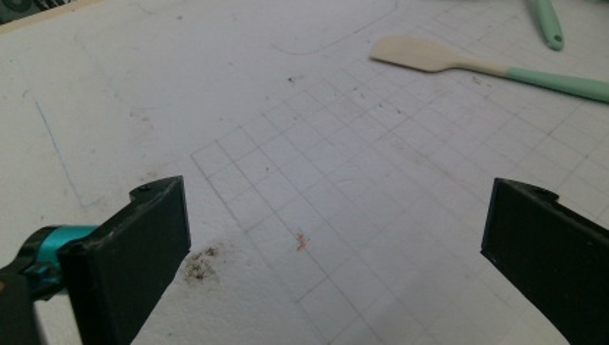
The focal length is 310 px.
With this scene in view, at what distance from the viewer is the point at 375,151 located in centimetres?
20.5

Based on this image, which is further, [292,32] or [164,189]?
[292,32]

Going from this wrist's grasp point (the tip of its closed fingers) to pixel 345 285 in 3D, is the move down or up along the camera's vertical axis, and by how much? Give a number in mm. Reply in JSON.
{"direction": "down", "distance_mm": 50}

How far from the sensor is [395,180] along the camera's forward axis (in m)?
0.192

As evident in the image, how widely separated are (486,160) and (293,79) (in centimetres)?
15.0

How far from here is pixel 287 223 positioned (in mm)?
178

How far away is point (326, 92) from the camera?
0.240 meters

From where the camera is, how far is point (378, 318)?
0.148 m

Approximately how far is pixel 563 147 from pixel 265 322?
214 millimetres

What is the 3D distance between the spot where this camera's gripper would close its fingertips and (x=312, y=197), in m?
0.074

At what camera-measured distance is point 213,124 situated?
0.738 ft

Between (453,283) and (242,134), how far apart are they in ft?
0.516

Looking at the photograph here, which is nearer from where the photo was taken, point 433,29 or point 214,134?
point 214,134

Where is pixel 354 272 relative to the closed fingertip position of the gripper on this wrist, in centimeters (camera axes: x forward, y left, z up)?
(4.7, -1.6, -4.4)

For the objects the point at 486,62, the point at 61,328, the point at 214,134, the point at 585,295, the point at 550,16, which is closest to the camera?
the point at 585,295

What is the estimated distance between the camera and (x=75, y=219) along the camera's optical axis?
0.185 m

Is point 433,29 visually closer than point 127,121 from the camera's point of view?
No

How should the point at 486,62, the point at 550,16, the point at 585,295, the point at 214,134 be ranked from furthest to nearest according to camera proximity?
the point at 550,16 > the point at 486,62 > the point at 214,134 > the point at 585,295

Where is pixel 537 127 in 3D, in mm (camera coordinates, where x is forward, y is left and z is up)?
(212, -160, 31)

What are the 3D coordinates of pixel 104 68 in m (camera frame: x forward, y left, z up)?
(0.269, 0.174, 0.090)

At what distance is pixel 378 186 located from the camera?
0.190m

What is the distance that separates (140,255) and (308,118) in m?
0.171

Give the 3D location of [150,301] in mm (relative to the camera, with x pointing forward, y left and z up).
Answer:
(72, 36, -30)

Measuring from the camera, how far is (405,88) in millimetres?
239

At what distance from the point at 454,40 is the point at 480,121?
0.098m

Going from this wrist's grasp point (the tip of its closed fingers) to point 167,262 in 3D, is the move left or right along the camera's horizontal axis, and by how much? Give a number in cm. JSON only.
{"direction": "left", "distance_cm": 4.5}

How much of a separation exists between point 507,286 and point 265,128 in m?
0.169
